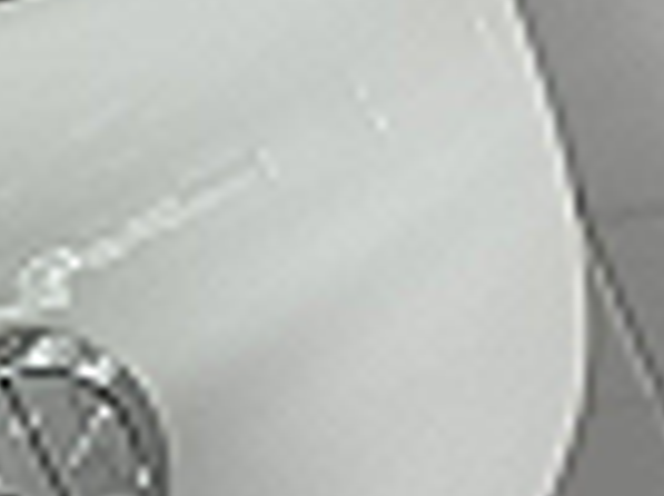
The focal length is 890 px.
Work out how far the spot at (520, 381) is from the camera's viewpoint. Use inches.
11.2 in
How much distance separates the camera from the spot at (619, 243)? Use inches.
14.8 in
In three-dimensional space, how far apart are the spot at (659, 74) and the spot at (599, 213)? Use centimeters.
5.9 cm
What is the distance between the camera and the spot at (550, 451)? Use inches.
11.3 in
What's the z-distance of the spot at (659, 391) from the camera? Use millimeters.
395 mm
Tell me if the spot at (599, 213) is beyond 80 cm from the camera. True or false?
false
